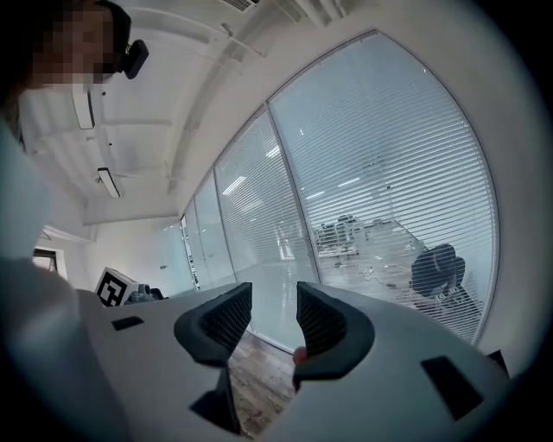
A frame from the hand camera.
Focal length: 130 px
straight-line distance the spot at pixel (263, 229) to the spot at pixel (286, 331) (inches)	41.1
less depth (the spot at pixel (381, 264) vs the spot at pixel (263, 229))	spot at pixel (381, 264)
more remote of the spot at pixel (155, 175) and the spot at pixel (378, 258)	spot at pixel (155, 175)
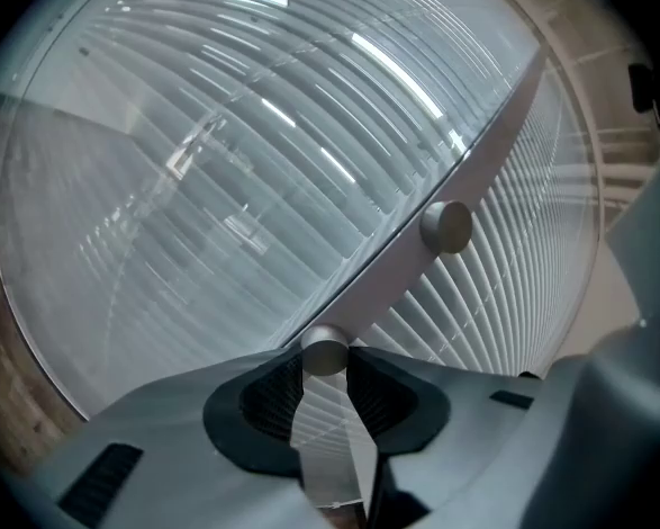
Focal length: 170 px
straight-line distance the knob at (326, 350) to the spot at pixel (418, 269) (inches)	3.1
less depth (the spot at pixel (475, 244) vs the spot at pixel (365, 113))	spot at pixel (365, 113)
